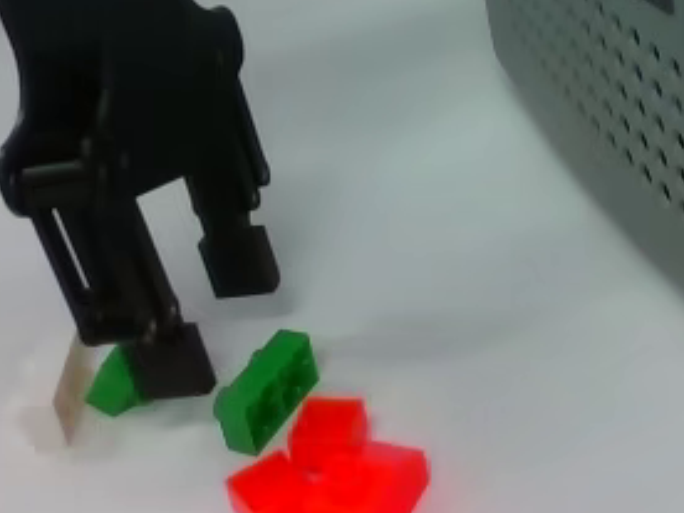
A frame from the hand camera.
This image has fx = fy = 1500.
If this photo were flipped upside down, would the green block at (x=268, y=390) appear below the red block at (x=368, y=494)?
yes
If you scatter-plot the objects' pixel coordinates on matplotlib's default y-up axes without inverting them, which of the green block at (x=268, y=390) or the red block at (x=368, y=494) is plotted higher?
the red block
